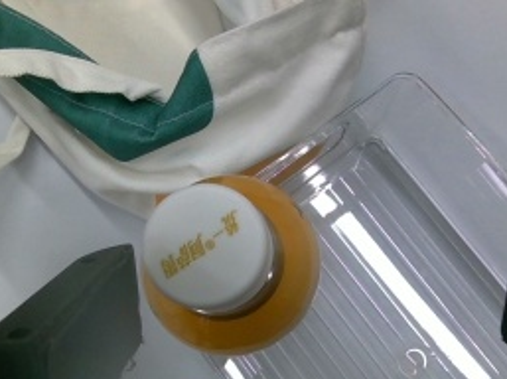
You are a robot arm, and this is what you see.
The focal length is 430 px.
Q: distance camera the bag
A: 18.1 cm
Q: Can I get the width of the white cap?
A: 3.0 cm
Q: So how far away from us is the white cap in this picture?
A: 9.8 cm
